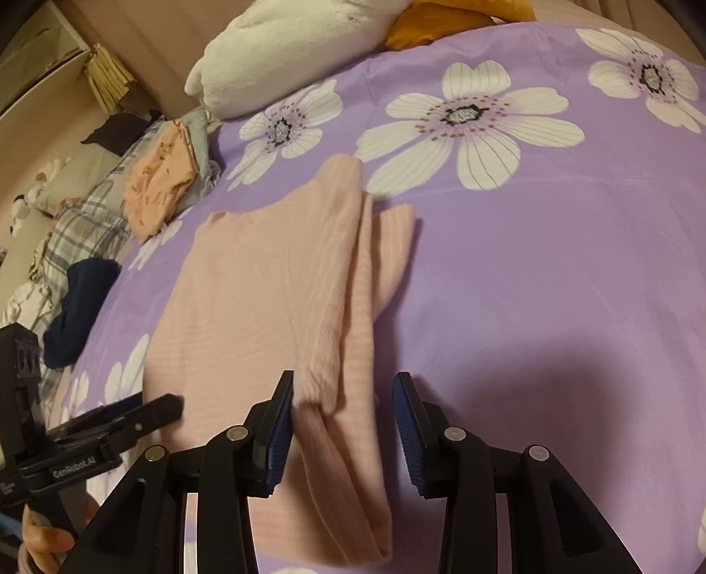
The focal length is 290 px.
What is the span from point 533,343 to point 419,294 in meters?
0.064

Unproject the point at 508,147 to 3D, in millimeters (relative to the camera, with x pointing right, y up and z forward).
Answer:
(123, 113, 187)

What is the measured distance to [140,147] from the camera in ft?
2.874

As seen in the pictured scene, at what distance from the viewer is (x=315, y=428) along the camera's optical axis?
97 millimetres

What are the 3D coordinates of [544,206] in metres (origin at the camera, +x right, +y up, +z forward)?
(0.116, 0.051, 0.143)

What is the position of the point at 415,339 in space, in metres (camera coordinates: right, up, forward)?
(0.030, -0.025, 0.135)

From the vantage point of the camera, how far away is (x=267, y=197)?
313mm

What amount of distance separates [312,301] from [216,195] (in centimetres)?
40.4

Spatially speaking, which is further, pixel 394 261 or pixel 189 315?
pixel 189 315

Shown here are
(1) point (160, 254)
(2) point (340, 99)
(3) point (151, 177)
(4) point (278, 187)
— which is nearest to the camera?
(4) point (278, 187)

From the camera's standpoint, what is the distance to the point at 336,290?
0.423ft

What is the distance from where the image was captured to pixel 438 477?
62 millimetres

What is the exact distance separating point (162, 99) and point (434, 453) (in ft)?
5.869

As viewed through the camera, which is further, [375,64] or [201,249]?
[375,64]

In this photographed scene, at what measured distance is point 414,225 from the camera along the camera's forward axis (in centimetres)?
18.0

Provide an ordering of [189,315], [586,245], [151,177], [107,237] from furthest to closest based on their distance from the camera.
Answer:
[107,237] > [151,177] > [189,315] > [586,245]

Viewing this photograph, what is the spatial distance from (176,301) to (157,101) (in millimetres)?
1621

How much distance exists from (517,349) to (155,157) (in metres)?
0.674

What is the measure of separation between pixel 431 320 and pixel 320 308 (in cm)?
5.4

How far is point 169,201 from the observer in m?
0.470

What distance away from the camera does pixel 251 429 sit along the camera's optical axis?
78 millimetres

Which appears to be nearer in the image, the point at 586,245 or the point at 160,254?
the point at 586,245

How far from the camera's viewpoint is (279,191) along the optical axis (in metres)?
0.308
